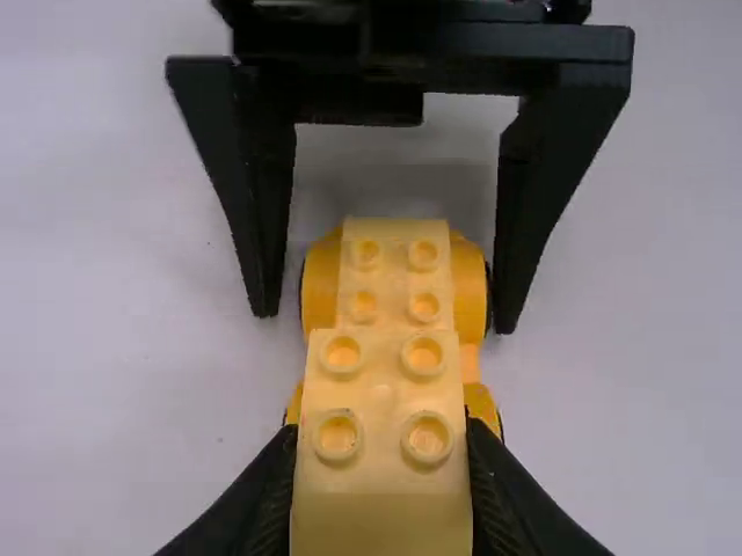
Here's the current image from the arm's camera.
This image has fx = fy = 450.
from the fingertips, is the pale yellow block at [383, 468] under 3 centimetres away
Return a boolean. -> True
